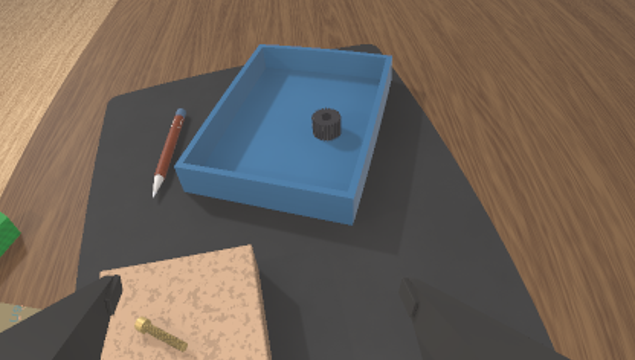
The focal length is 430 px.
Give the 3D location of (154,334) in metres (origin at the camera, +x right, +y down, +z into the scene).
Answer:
(-0.089, 0.086, 0.215)

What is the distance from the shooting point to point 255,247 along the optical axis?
0.978 feet

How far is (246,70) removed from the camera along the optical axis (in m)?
0.406

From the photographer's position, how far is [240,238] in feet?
0.998

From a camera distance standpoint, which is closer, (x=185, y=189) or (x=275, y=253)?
(x=275, y=253)

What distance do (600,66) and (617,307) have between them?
0.341 metres

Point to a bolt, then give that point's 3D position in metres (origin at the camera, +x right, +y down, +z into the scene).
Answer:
[159,333], at (-0.086, 0.085, 0.214)

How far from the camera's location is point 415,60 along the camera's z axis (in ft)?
1.501

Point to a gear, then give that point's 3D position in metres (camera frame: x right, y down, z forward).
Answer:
[327,124], at (0.009, -0.046, 0.355)

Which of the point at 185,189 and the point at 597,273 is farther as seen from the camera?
the point at 185,189

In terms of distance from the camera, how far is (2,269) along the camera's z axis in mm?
289

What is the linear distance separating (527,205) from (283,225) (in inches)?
7.58

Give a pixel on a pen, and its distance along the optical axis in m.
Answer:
(168, 150), 0.362 m

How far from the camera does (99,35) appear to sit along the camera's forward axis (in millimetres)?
576

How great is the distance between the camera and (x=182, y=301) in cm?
23.6

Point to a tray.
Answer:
(284,136)

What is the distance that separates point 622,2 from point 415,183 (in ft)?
2.133

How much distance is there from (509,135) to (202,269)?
0.290 m

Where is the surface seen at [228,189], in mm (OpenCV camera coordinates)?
(-67, 7, 319)

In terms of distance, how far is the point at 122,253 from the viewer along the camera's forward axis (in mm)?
298
